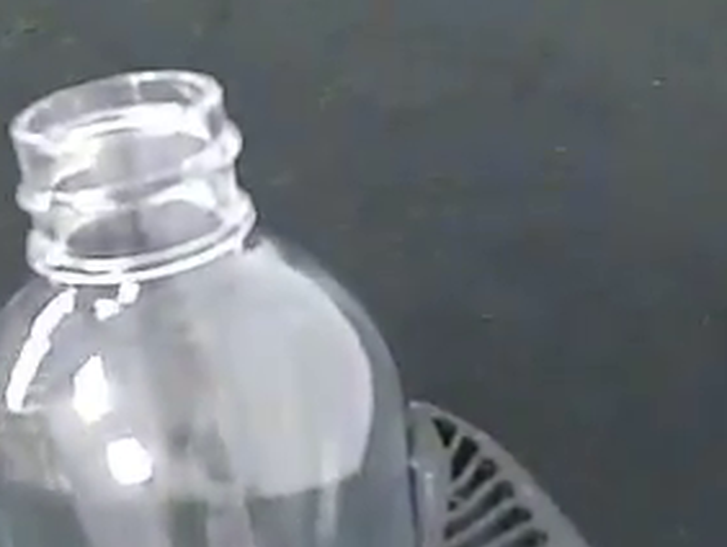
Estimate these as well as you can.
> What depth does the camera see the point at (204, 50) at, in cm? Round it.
About 29 centimetres
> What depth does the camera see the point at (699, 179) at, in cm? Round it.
About 28 centimetres
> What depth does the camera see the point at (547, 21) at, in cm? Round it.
About 30 centimetres
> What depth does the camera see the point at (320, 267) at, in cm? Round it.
About 27 centimetres
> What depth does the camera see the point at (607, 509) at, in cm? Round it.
About 24 centimetres
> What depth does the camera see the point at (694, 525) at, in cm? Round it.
About 24 centimetres
